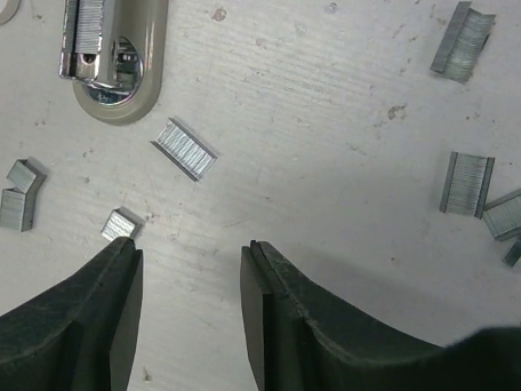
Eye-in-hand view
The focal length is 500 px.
Question: Before I go further, how long is the silvery staple strip at x=471, y=24? Use meters. Number only.
Answer: 0.025

